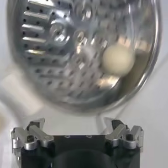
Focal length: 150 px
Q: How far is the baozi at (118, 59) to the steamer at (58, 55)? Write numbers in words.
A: Five inches
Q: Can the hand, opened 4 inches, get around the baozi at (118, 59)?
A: Yes
